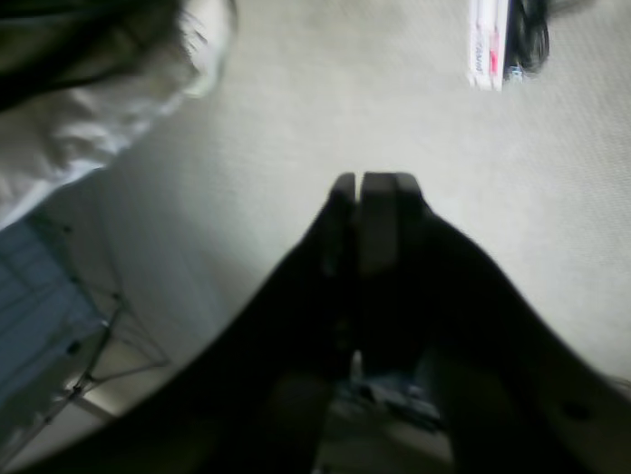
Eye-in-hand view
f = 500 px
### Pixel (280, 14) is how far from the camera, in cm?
Roughly 70.5 cm.

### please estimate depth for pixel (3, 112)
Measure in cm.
Roughly 72.1 cm.

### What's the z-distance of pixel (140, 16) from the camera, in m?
Roughly 0.810 m.

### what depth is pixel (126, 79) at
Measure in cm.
Roughly 78.4 cm.

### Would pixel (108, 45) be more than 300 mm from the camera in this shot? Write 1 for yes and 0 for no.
1

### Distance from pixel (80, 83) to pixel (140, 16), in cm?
Roughly 14.7 cm.

